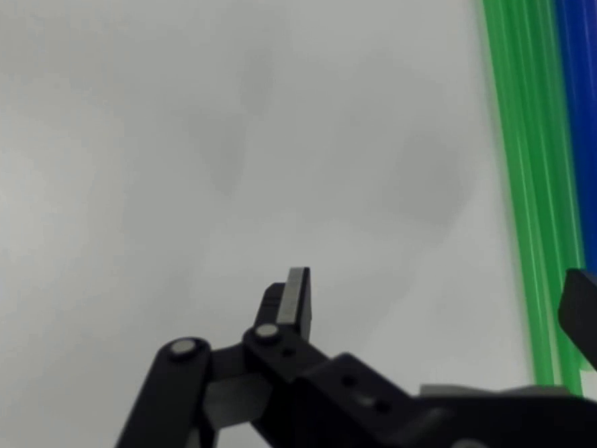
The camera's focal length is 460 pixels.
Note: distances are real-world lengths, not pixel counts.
- I'm wondering how far the spot at pixel (x=497, y=149) is from the spot at pixel (x=584, y=159).
- roughly 3.3 centimeters
- From this vantage point, how far off is the spot at pixel (x=584, y=159)?
- roughly 17.2 centimeters
- Seen from the camera, which is farther off, the spot at pixel (x=42, y=416) or the spot at pixel (x=552, y=181)?
- the spot at pixel (x=42, y=416)
